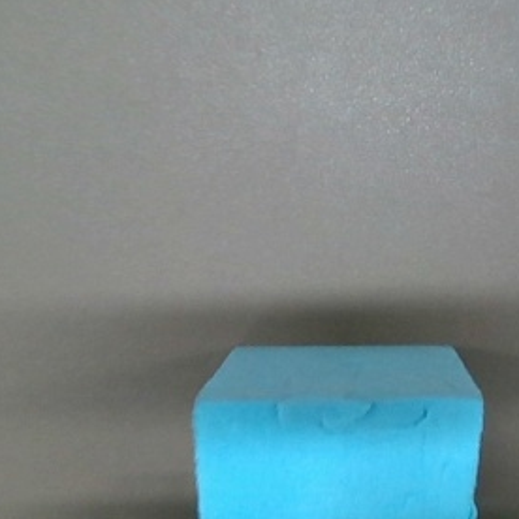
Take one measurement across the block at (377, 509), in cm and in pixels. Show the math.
Actual size ≈ 5.5 cm
Edges: (200, 509), (474, 509)
Apparent size = 474 - 200 = 274 px
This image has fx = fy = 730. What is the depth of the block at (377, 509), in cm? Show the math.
Distance from the camera = focal length * actual size / apparent size = 730 * 5.5 / 274 = 14.7 cm
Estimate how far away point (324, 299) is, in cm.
20.4
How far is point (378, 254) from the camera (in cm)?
20.3
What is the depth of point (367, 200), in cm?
20.2
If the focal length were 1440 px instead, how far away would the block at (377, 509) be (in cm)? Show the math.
Distance from the camera = focal length * actual size / apparent size = 1440 * 5.5 / 274 = 28.9 cm
